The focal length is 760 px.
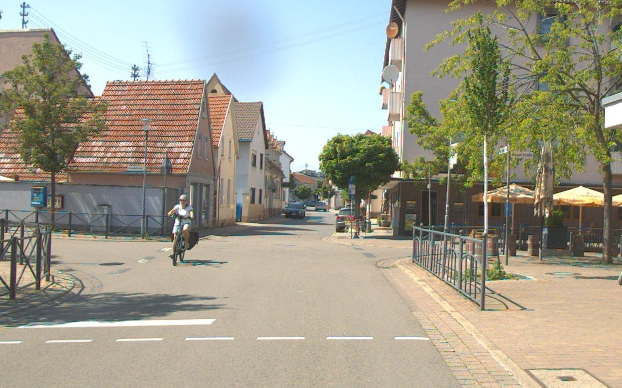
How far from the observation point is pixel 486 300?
11.4 metres

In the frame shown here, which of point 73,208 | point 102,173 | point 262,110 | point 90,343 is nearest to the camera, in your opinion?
point 90,343

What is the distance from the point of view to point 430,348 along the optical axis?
25.2 feet

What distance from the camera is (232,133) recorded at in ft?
164

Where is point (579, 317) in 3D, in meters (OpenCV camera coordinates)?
(3.44, 1.51, 9.52)

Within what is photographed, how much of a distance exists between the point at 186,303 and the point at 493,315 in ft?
15.8

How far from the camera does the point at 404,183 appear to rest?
132 feet

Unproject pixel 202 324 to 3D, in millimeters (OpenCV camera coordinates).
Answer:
(-1331, 1524, 9468)

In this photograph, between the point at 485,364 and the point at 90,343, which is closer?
the point at 485,364

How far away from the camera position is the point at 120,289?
1435cm

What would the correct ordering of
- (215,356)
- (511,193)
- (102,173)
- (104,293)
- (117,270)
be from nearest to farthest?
(215,356) → (104,293) → (117,270) → (511,193) → (102,173)

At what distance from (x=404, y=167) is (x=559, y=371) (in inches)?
1123

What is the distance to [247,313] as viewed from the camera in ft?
34.5

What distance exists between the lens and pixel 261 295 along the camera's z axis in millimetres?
12838

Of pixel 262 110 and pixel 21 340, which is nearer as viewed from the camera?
pixel 21 340

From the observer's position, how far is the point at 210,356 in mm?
7409

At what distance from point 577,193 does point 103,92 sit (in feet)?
84.0

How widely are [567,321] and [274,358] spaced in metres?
3.99

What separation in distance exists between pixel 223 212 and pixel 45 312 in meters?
36.1

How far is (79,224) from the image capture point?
115ft

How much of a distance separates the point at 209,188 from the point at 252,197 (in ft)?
49.3

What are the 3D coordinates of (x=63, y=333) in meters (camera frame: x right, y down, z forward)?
(-2.83, 1.53, 8.99)
